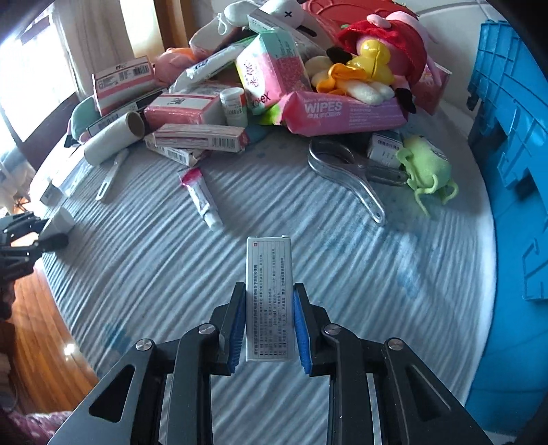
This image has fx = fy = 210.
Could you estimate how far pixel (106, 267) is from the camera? 16.0 cm.
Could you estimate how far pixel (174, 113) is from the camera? 20.3 cm.
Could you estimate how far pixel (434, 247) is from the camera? 15.8 cm.
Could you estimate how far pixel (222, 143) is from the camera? 19.1 cm.
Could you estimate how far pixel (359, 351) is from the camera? 6.4 cm.
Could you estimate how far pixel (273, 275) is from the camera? 11.8 cm.
